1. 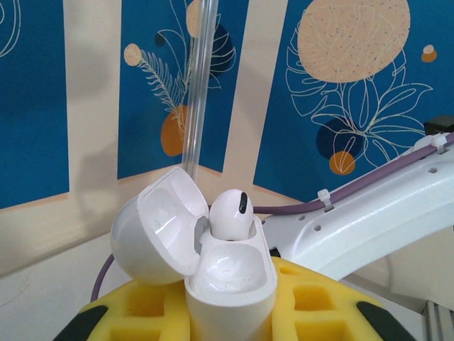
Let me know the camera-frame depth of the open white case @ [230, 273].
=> 6.2 cm.
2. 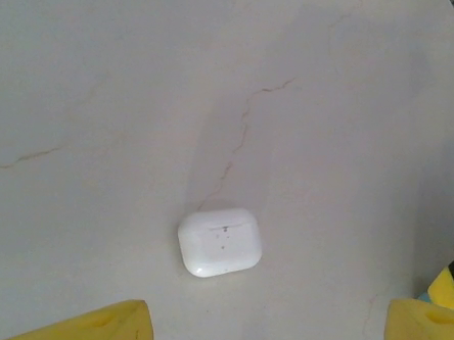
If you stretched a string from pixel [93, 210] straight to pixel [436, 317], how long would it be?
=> 23.2 cm.
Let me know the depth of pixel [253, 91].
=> 37.2 cm.
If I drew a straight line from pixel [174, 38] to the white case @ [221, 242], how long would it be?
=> 19.0 cm.
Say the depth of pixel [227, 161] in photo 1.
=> 87.7 cm.
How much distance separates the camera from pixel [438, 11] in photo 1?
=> 54.8 cm.
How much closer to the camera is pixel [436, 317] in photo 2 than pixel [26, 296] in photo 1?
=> 41.7 cm.
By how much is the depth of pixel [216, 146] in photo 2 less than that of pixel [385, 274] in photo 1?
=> 35.3 cm.
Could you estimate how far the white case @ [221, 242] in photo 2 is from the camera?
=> 27.4 cm.
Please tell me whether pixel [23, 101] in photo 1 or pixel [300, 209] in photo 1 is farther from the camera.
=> Pixel [23, 101] in photo 1.
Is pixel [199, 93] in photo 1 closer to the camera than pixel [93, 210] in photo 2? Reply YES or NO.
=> NO.
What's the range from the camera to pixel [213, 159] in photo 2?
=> 32.4 cm.
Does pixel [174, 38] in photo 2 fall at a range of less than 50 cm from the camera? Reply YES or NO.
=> YES.
